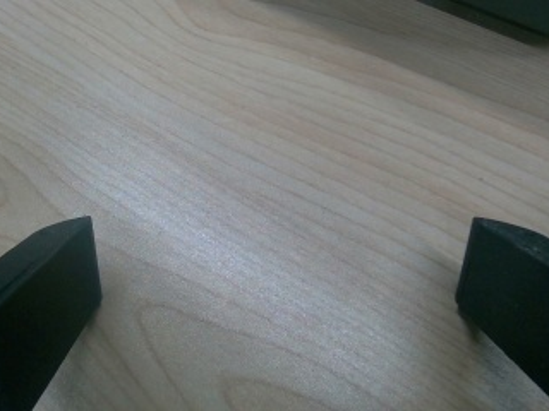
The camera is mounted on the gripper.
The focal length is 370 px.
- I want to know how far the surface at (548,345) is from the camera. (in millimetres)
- The camera is 62 millimetres from the surface at (548,345).
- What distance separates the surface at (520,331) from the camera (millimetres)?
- The camera is 67 millimetres from the surface at (520,331).
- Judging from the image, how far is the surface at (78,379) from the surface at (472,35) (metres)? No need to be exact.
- My estimate is 0.16 metres.
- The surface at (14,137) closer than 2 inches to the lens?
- no
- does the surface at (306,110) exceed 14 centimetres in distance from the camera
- no
